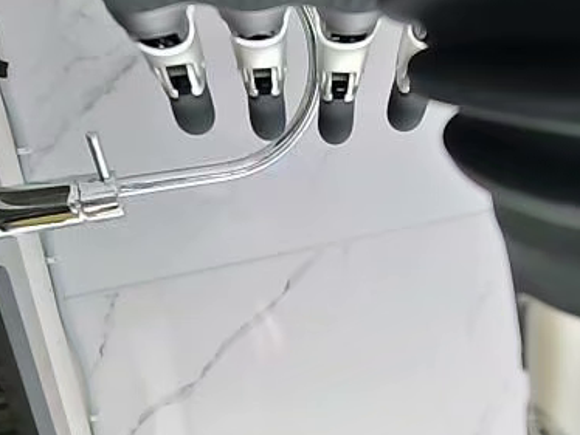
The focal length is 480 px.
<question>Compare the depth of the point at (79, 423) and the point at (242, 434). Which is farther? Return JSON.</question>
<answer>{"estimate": "point at (242, 434)"}</answer>
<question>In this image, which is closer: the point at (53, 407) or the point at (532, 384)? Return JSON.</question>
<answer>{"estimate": "point at (532, 384)"}</answer>
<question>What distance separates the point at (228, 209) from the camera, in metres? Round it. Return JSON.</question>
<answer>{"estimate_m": 0.62}</answer>
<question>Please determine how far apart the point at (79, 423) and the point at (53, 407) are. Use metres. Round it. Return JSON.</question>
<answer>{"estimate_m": 0.12}</answer>
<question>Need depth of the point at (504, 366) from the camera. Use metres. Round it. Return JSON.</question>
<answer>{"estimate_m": 0.80}</answer>
